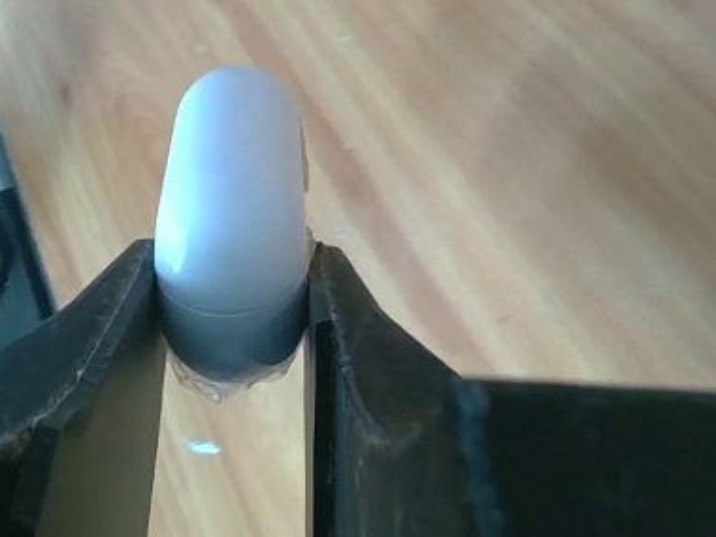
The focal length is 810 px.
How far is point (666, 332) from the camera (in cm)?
15.5
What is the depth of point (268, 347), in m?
0.12
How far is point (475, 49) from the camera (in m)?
0.19
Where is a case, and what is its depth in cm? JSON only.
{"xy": [232, 191], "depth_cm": 12.4}
